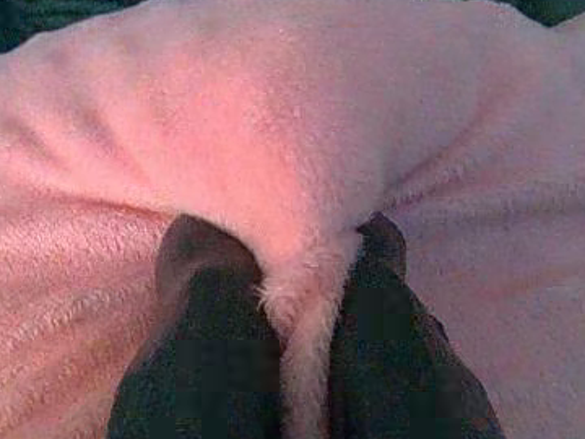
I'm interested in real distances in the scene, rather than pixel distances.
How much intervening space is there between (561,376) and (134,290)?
0.214ft

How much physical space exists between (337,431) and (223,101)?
0.162ft

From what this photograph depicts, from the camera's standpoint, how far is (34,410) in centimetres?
9.4

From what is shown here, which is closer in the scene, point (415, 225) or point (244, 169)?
point (244, 169)

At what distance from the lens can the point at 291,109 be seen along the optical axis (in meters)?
0.086

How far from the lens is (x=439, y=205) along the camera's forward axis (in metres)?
0.111

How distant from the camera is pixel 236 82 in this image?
0.306ft

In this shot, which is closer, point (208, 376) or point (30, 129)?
point (208, 376)

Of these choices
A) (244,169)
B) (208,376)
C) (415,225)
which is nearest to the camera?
(208,376)

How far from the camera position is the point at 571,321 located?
4.28 inches

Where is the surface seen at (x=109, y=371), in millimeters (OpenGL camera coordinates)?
(-27, -23, -97)

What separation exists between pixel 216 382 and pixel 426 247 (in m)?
0.056

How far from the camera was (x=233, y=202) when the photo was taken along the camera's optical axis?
0.283 ft

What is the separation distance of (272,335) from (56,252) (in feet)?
0.178

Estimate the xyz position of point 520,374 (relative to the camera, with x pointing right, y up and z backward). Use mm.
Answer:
(33, -22, -99)

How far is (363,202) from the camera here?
82mm

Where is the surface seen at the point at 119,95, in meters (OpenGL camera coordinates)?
(-0.030, 0.021, -0.111)

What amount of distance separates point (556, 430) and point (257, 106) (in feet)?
0.196

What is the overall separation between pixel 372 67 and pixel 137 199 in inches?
1.62

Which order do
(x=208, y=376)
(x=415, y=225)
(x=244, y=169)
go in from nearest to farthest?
(x=208, y=376)
(x=244, y=169)
(x=415, y=225)

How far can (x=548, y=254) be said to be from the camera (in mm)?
116

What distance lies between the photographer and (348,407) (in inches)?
2.42

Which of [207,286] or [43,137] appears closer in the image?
[207,286]
